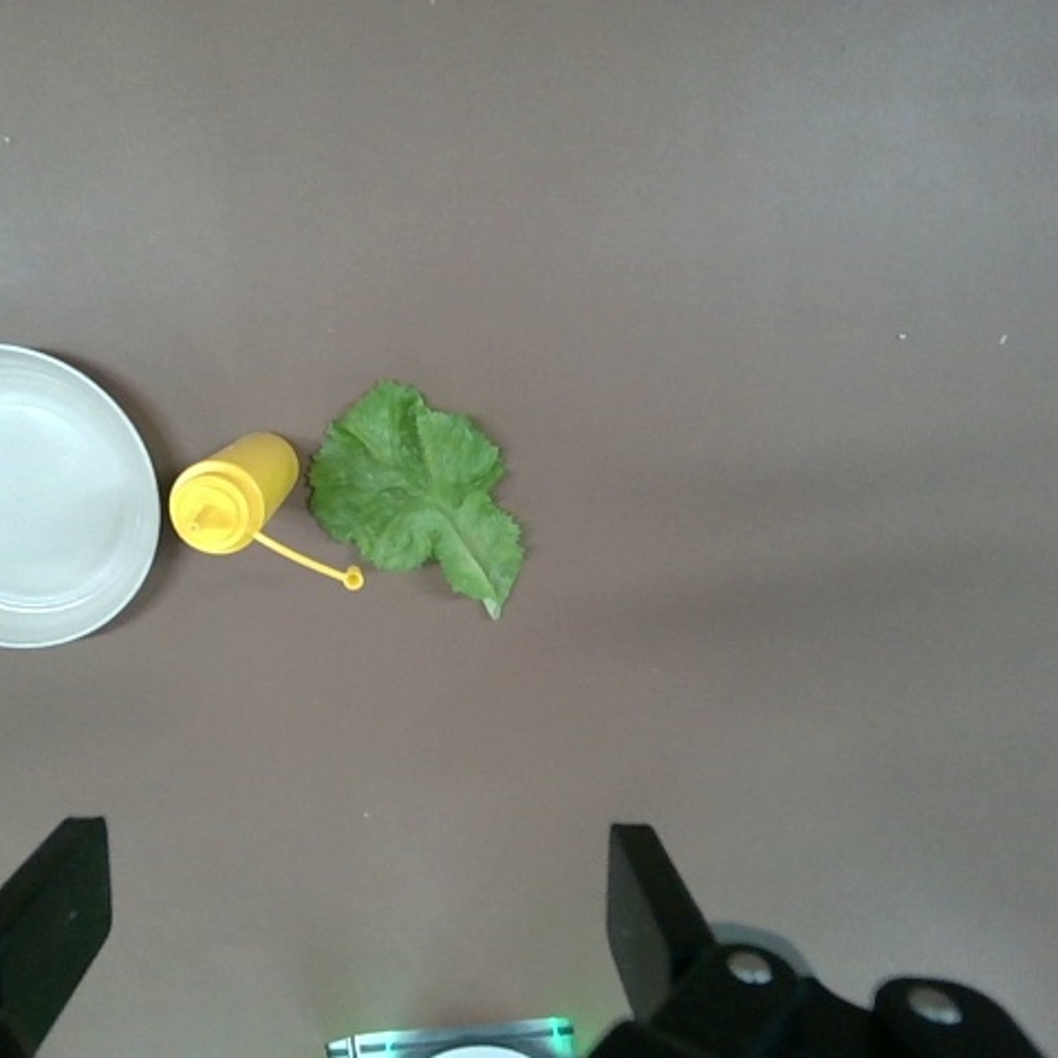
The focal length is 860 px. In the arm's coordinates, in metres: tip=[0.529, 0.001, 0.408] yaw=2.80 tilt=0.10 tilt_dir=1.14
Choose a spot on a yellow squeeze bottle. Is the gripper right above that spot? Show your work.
Yellow squeeze bottle: pixel (228, 494)
Where the gripper would land: (404, 493)
Error right in the picture ≈ -0.082 m
Error up in the picture ≈ 0.024 m
Picture right, in the arm's axes = (cos(yaw), sin(yaw)) = (cos(2.80), sin(2.80)) = (-0.942, 0.335)
Picture up, in the arm's axes = (-sin(yaw), cos(yaw)) = (-0.335, -0.942)
Move = error right × picture right + error up × picture up = -0.082 × (-0.942, 0.335) + 0.024 × (-0.335, -0.942) = (0.069, -0.050) m
Target = tip + move = (0.529, 0.001) + (0.069, -0.050) = (0.598, -0.049) m
Distance to move = √(0.069² + (-0.050)²) = 0.085 m
Lined up (within 0.02 m)? 0.085 ≥ 0.02, so no
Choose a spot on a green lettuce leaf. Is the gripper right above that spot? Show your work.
Green lettuce leaf: pixel (404, 474)
Where the gripper would land: (404, 493)
Error right in the picture ≈ 0.000 m
Error up in the picture ≈ 0.012 m
Picture right, in the arm's axes = (cos(yaw), sin(yaw)) = (cos(2.80), sin(2.80)) = (-0.942, 0.335)
Picture up, in the arm's axes = (-sin(yaw), cos(yaw)) = (-0.335, -0.942)
Move = error right × picture right + error up × picture up = 0.000 × (-0.942, 0.335) + 0.012 × (-0.335, -0.942) = (-0.004, -0.011) m
Target = tip + move = (0.529, 0.001) + (-0.004, -0.011) = (0.525, -0.010) m
Distance to move = √((-0.004)² + (-0.011)²) = 0.012 m
Lined up (within 0.02 m)? 0.012 < 0.02, so yes
